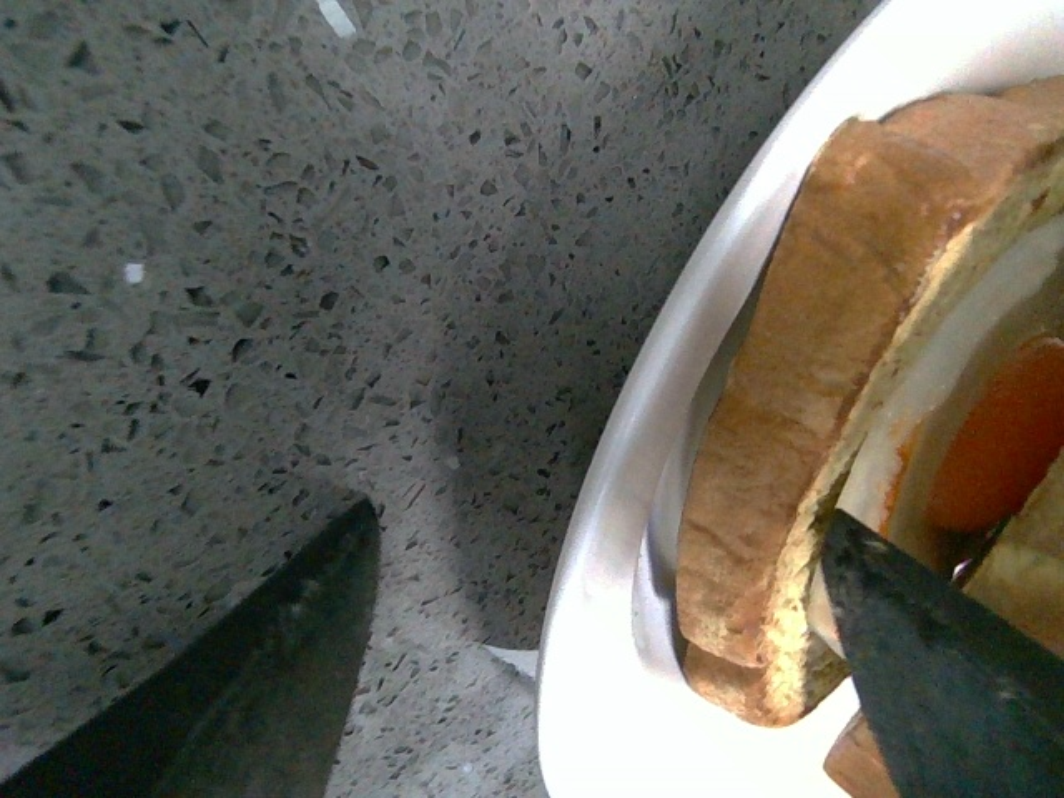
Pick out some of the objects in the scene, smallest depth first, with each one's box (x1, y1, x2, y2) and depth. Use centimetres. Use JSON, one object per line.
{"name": "bread slice", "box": [677, 78, 1064, 725], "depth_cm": 7.3}
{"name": "white bowl", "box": [537, 0, 1064, 798], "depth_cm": 11.7}

